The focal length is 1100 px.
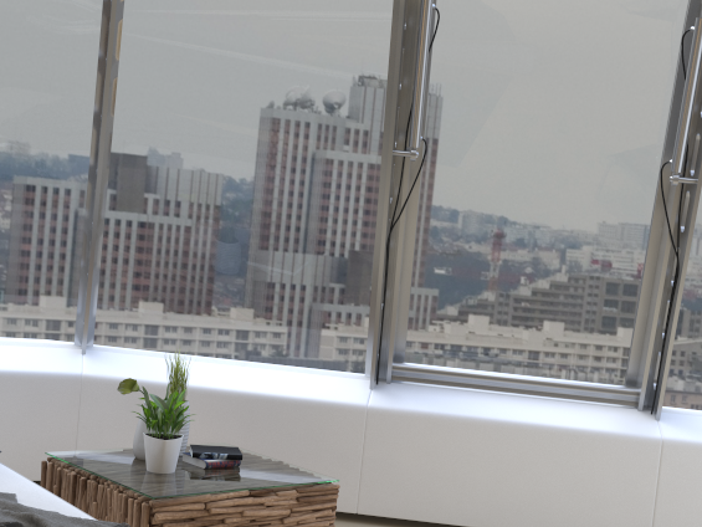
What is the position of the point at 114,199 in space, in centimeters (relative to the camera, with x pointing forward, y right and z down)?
(618, -131, -35)

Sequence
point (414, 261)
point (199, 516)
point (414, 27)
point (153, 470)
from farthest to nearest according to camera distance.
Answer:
point (414, 261) → point (414, 27) → point (153, 470) → point (199, 516)

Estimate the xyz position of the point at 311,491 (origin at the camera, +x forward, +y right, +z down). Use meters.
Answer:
(4.70, -0.17, 0.98)

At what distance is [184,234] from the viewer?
6.19 metres

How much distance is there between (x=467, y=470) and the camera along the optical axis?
5706 mm

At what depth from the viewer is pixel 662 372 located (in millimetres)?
5757

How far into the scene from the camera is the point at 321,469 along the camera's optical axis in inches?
228

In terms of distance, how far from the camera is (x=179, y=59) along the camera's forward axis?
5.91 metres

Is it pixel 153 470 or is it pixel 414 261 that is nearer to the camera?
pixel 153 470

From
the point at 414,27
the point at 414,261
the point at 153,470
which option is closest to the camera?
the point at 153,470

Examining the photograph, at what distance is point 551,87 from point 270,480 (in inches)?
99.0

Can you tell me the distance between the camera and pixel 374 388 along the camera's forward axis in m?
5.97

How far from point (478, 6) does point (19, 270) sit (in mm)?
2863

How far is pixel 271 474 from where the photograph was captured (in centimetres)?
480

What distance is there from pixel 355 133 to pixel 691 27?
5.80ft

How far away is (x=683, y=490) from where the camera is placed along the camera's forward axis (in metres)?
5.59

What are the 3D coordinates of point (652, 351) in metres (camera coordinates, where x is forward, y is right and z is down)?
(5.99, 1.66, 0.48)

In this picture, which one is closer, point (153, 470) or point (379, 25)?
point (153, 470)

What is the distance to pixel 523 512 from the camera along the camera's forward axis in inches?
223

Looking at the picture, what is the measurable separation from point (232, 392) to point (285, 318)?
0.61 m

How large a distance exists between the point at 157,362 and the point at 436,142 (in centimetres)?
195

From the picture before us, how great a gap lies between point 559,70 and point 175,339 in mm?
2617
